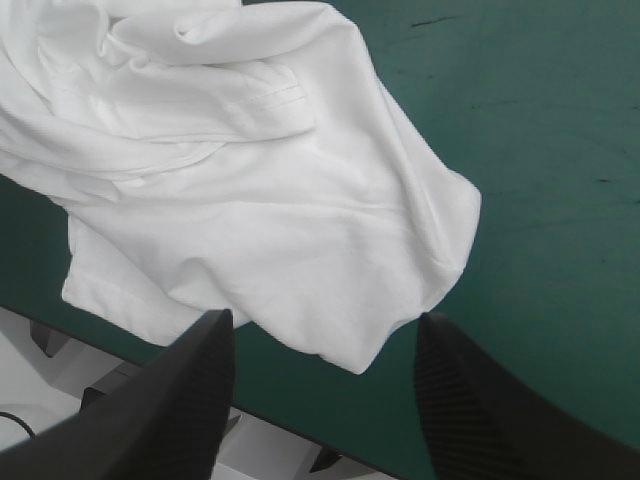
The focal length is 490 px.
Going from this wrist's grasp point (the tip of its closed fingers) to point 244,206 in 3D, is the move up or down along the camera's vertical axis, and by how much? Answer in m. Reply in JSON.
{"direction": "up", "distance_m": 0.037}

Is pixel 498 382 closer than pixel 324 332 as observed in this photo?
Yes

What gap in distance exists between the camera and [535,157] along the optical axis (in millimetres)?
233

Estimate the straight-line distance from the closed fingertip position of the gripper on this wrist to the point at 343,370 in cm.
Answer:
15.4

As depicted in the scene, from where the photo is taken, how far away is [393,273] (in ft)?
0.81

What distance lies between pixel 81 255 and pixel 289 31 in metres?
0.17

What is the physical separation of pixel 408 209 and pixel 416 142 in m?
0.03

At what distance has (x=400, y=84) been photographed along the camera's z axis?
238mm

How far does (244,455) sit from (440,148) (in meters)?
0.23

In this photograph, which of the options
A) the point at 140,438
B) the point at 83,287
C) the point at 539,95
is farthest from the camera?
the point at 83,287

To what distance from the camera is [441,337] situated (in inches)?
4.04

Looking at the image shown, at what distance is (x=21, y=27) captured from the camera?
23.7cm

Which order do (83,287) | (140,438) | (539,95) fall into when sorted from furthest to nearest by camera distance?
(83,287), (539,95), (140,438)

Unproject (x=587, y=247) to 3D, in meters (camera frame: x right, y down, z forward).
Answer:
(0.126, 0.014, 0.234)

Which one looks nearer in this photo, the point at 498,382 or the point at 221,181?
the point at 498,382

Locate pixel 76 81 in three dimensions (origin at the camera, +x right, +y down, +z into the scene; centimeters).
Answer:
(-12.2, -6.8, 25.0)

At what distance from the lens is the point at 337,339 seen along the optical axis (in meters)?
0.25

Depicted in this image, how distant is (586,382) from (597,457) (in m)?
0.21

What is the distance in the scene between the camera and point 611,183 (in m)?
0.23

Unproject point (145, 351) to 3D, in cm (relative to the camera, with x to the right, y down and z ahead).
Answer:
(-10.2, 8.0, 29.3)

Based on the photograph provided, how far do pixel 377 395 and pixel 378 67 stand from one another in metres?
0.17

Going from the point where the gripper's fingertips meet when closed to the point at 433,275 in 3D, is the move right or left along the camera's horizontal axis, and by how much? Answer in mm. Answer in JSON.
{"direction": "right", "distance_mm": 54}

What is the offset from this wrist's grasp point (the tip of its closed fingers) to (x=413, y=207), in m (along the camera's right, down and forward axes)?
(0.043, -0.037, 0.112)

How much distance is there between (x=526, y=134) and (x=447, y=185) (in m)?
0.04

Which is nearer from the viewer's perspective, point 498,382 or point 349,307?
point 498,382

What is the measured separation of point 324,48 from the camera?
0.23m

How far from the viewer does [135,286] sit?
0.920 feet
